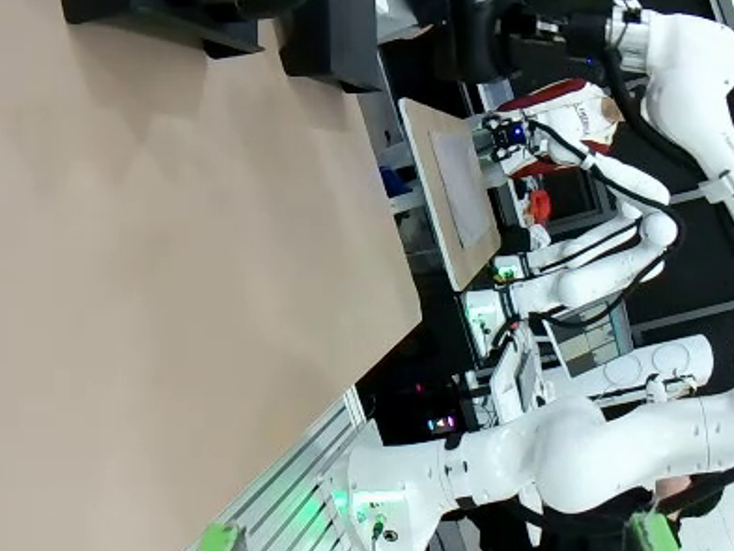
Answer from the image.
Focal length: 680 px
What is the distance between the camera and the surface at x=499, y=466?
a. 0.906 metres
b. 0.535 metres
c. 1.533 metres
a.
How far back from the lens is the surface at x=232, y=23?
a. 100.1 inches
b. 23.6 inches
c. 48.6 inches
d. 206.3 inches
b.
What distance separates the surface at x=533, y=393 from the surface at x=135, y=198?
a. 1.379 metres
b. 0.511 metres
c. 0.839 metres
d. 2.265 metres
d.
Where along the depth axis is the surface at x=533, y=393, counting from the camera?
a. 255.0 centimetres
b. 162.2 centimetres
a.
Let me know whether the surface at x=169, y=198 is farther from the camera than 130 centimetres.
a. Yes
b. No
b.
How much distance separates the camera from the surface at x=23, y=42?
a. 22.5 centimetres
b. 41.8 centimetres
b.
